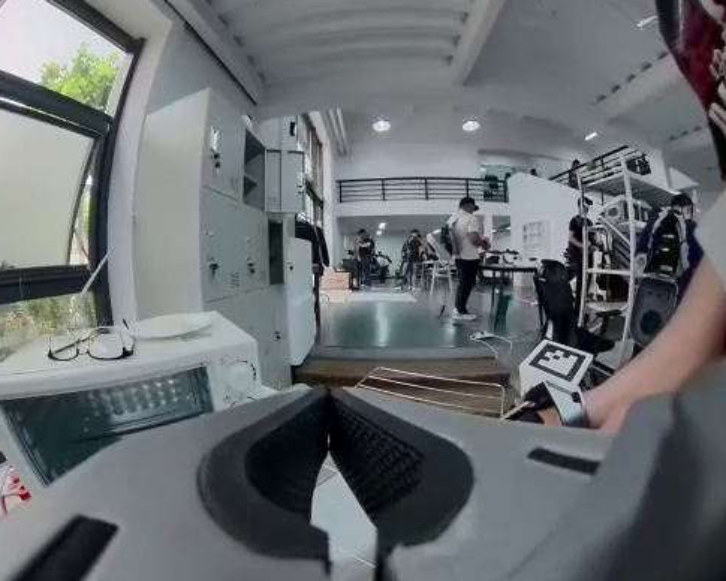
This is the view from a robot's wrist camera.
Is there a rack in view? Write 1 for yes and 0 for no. 1
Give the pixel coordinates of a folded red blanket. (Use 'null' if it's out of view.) null
